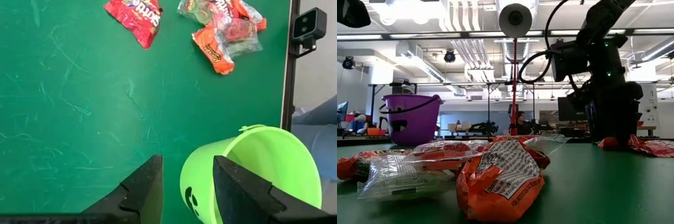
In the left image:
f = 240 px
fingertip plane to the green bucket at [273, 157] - 179 mm.
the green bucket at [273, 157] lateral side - Right.
